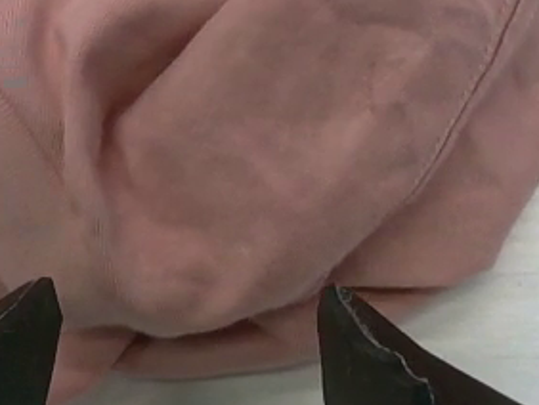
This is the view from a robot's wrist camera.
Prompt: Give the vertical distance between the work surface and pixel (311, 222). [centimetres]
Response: 4.1 centimeters

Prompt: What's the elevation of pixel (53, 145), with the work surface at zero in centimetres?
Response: 6.0 centimeters

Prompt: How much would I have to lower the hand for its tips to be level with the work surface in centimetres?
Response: 6.1 centimeters

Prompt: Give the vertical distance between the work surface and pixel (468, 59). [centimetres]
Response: 3.7 centimeters

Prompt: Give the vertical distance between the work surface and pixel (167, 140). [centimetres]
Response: 5.3 centimeters

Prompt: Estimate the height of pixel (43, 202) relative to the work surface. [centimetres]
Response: 5.7 centimeters

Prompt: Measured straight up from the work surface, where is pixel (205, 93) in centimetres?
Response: 5.6 centimeters

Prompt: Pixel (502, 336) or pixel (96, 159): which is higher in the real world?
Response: pixel (96, 159)

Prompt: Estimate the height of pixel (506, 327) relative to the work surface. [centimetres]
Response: 0.0 centimeters

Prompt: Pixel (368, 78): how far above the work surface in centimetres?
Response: 4.5 centimeters

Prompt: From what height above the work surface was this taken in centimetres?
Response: 20.4 centimeters

